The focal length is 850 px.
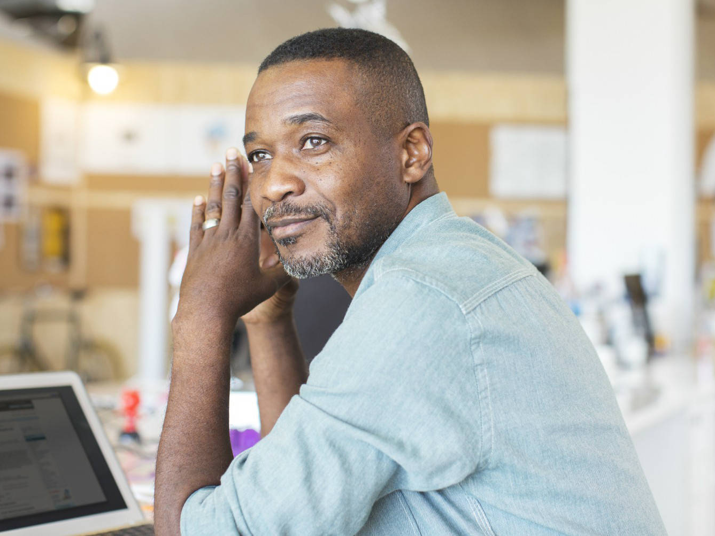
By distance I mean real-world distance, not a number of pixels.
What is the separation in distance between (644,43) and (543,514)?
13.6 feet

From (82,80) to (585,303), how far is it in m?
5.31

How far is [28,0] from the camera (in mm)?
6256

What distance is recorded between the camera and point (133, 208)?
24.4 ft

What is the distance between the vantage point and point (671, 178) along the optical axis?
4.26 m

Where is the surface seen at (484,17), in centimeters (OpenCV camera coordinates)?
(93, -183, 614)

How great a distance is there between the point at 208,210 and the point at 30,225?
657 centimetres

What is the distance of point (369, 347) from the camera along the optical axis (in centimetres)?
72

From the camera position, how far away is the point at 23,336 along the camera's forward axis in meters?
6.82

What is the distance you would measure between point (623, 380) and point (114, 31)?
5607mm

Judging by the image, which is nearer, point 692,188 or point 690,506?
point 690,506

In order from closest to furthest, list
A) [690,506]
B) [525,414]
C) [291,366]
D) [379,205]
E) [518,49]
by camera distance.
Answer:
[525,414], [379,205], [291,366], [690,506], [518,49]

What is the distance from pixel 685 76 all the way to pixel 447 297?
4.04m

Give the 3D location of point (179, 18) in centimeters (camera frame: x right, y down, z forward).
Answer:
(-141, -198, 679)

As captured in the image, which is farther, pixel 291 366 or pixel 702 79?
pixel 702 79

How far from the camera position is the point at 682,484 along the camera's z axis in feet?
8.22

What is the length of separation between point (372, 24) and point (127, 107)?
3118 millimetres

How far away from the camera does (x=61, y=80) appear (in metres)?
7.35

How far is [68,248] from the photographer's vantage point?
7443 millimetres

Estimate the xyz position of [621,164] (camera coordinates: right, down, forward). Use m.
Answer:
(1.44, -0.56, 4.53)

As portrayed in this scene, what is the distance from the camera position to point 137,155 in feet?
24.5

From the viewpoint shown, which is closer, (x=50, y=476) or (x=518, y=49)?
(x=50, y=476)

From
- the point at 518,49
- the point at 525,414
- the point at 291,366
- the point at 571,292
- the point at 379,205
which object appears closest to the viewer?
the point at 525,414
